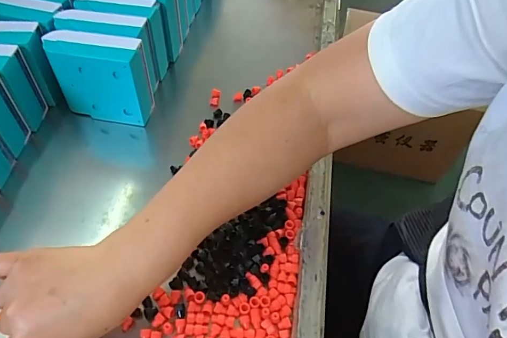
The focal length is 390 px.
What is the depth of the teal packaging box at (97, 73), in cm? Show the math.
Opposite edges: (42, 37), (145, 124)
Real span ≈ 16.9 cm
Span in pixels = √((145 - 42)² + (124 - 37)²) = 135 px
Depth = focal length · real span / span in pixels = 390 · 16.9 / 135 = 48.8 cm
